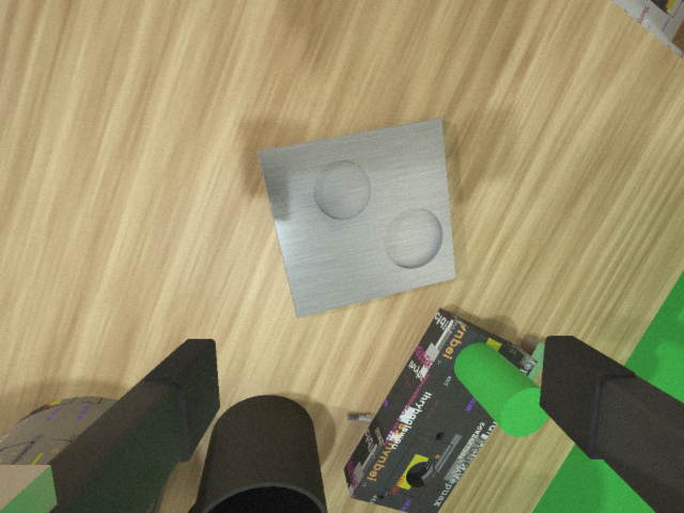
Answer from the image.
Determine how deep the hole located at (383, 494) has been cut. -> 0.003 m
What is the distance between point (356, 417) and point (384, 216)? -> 0.178 m
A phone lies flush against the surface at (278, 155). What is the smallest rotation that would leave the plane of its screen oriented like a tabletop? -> 0 degrees
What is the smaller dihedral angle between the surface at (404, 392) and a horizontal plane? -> 90 degrees
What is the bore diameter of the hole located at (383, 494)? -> 0.009 m
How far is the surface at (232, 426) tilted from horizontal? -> 90 degrees
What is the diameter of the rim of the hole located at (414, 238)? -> 0.048 m
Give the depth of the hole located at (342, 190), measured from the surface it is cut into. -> 0.004 m
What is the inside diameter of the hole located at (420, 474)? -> 0.027 m
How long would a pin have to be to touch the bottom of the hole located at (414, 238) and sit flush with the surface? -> 0.006 m
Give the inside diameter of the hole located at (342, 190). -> 0.042 m
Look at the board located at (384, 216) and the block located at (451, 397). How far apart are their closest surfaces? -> 0.027 m
